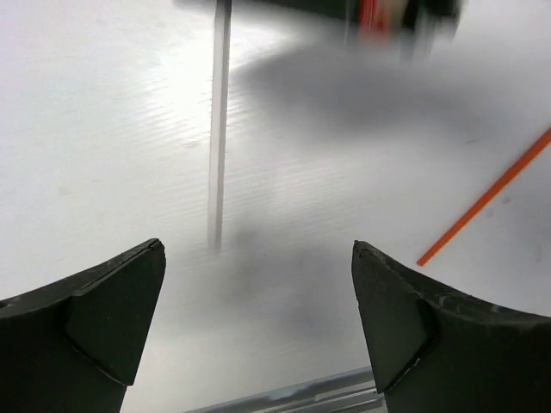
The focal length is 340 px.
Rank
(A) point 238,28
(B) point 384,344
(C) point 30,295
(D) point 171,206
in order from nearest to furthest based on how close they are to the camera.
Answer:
(C) point 30,295, (B) point 384,344, (A) point 238,28, (D) point 171,206

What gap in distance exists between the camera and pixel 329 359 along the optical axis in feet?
0.90

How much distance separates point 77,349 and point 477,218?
0.27 meters

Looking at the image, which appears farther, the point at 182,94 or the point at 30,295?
the point at 182,94

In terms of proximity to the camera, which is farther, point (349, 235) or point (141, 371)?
point (141, 371)

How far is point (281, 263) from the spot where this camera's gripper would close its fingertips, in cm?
11.3

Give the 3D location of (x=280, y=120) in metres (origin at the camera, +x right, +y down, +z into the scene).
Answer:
(0.008, -0.064, 0.239)

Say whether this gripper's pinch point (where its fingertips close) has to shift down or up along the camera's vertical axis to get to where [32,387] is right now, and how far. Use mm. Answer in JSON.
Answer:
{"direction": "down", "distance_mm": 20}

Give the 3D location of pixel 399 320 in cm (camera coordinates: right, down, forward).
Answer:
(3.7, 3.1, 9.5)

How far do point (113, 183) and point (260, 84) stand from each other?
12.9cm

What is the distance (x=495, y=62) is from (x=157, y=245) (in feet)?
0.83

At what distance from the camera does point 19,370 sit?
0.07 metres

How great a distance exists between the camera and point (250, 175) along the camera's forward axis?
0.809ft

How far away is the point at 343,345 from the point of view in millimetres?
272

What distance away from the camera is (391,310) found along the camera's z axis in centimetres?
10.1

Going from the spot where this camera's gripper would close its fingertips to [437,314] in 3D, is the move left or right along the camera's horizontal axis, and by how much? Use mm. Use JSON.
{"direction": "right", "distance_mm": 42}

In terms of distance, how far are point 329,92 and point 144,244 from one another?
16.8cm

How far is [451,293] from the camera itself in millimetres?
86

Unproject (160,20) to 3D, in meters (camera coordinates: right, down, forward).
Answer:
(-0.073, -0.129, 0.227)

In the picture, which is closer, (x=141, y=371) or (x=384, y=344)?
(x=384, y=344)

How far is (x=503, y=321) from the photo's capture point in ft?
0.20

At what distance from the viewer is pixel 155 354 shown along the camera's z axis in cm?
27.4

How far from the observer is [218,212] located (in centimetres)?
25.2

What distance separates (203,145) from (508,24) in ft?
0.74

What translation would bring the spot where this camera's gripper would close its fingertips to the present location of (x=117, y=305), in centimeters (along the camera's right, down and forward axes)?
(-4.2, 1.3, -4.5)

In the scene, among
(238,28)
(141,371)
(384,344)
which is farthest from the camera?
(141,371)

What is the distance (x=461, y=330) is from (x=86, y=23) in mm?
274
